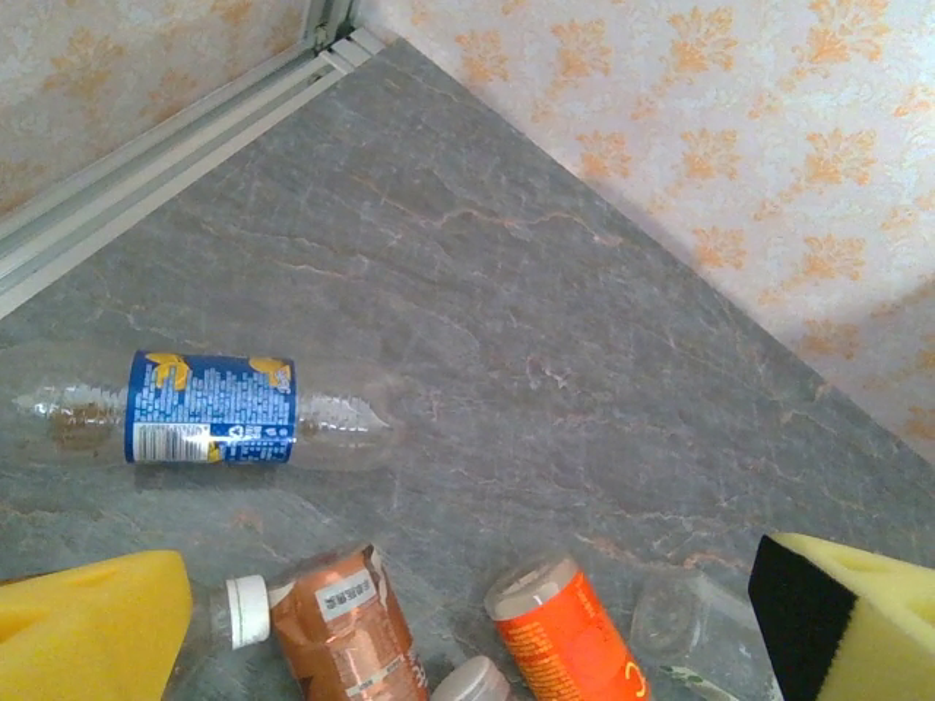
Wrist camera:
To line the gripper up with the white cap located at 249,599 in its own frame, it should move 99 mm left and 143 mm down.
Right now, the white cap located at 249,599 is 208 mm from the gripper tips.
